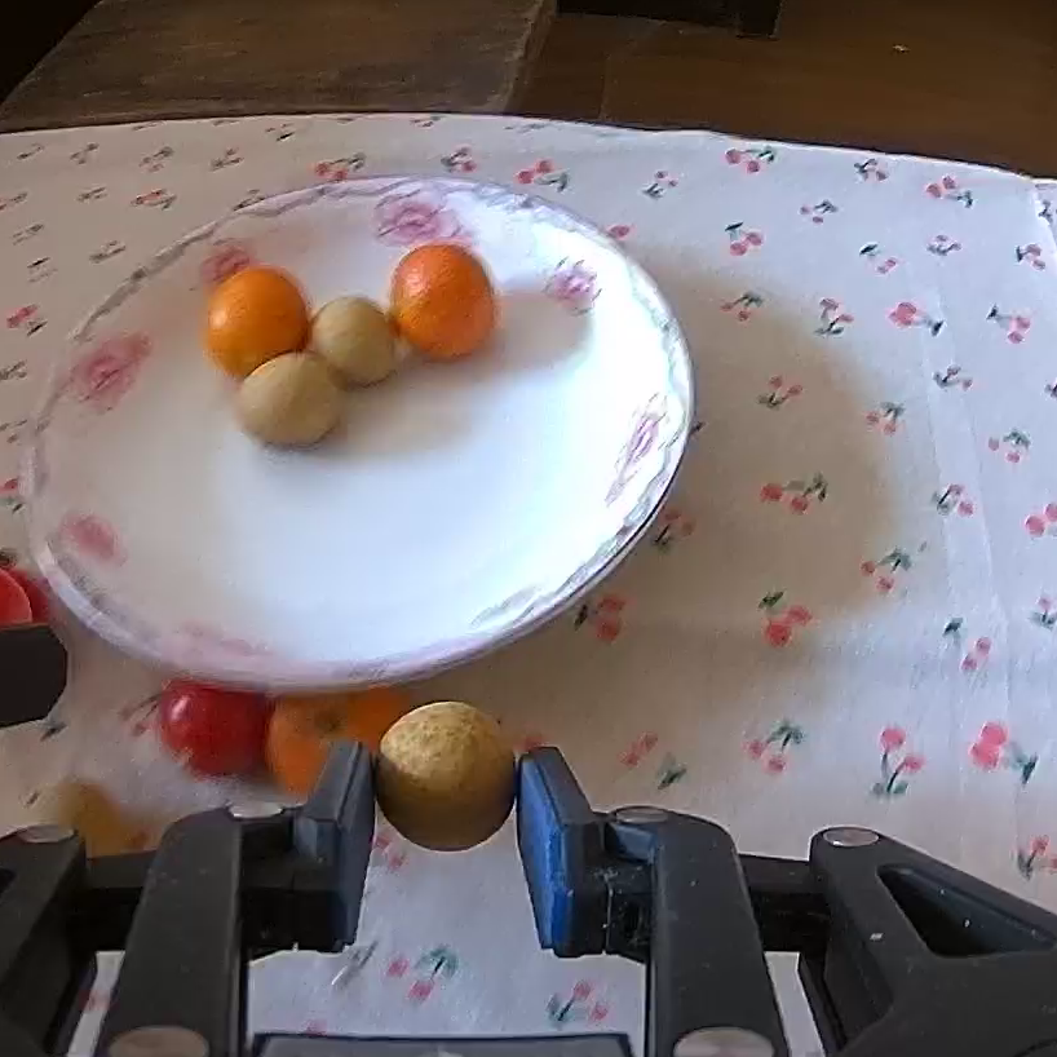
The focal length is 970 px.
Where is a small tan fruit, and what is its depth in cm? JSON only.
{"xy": [447, 768], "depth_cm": 13.9}
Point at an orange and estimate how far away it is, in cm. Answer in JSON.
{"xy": [441, 301], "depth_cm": 27.1}
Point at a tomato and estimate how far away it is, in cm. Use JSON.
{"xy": [211, 728], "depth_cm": 21.8}
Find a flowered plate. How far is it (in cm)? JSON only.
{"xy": [469, 494], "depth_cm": 26.4}
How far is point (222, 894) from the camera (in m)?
0.079
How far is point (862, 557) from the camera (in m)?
0.243
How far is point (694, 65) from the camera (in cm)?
82.3
